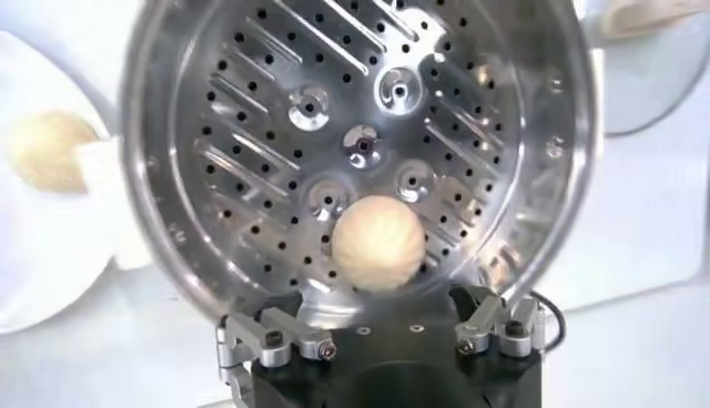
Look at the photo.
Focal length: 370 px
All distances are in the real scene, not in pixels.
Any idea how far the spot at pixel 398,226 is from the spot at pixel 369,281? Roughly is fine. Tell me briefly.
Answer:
Roughly 45 mm.
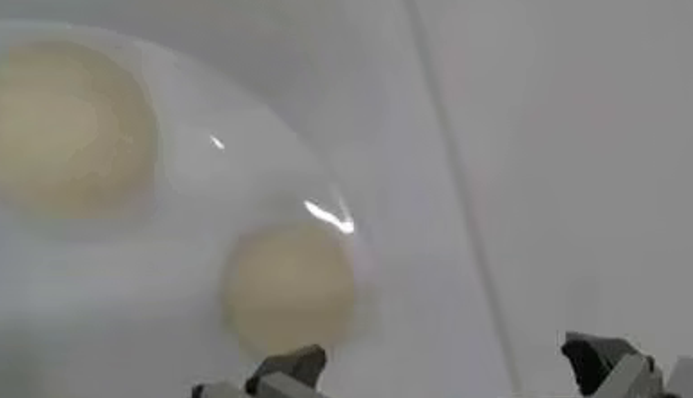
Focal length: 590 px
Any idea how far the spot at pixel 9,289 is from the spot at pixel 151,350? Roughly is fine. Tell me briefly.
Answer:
Roughly 71 mm.
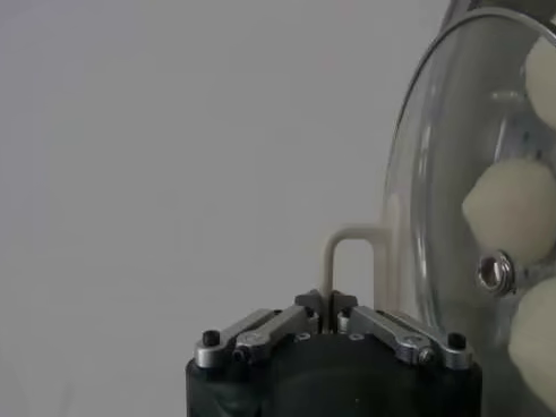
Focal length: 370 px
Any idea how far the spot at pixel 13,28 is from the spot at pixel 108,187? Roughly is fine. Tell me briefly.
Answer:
Roughly 233 mm.
